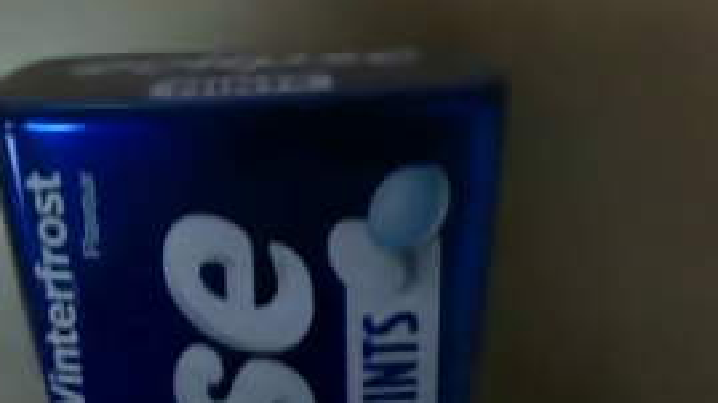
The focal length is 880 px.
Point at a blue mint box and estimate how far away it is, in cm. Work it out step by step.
Pixel: (244, 332)
Opposite edges: (44, 381), (471, 381)
Apparent span = 471 - 44 = 427 px
True span ≈ 3.5 cm
Depth = focal length · true span / apparent span = 880 · 3.5 / 427 = 7.2 cm
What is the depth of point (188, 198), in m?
0.066
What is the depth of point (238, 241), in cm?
6.7
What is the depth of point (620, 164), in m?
0.159
